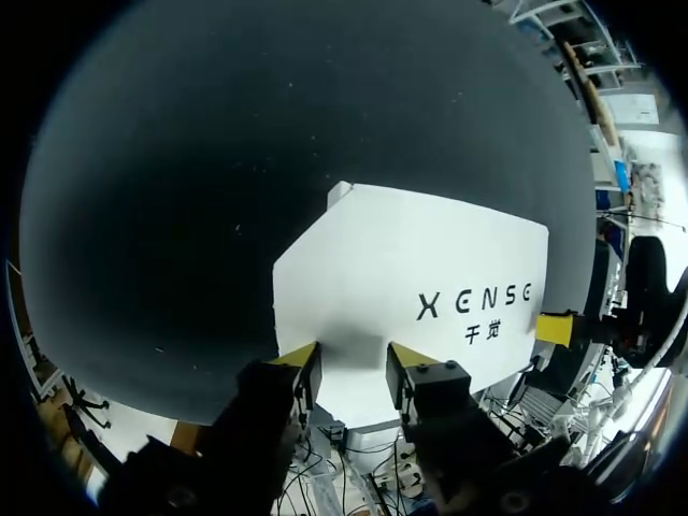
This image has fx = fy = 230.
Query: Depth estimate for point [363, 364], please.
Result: 11.9 cm
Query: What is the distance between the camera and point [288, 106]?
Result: 11.6 cm
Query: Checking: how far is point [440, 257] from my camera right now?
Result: 12.4 cm
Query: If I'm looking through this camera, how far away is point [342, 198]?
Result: 10.7 cm
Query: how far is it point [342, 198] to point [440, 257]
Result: 6.4 cm
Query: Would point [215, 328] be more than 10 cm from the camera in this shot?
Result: yes
